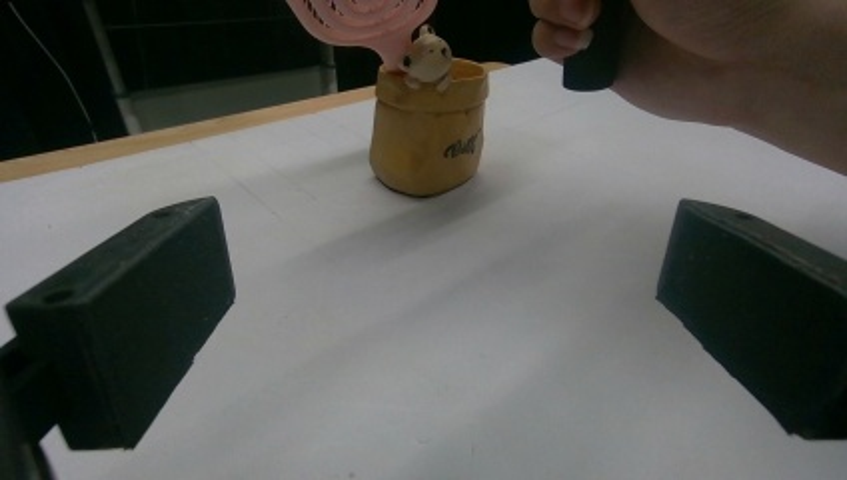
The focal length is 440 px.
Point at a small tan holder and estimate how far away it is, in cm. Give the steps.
Position in the image: (428, 123)
Endpoints: (422, 195), (431, 86)
Size in the image = √((431 - 422)² + (195 - 86)²) = 109 px
Physical size ≈ 7.2 cm
Depth = focal length · physical size / size in the image = 440 · 7.2 / 109 = 29.1 cm
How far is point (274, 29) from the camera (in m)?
1.63
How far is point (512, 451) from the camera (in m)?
0.15
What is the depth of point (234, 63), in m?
1.60
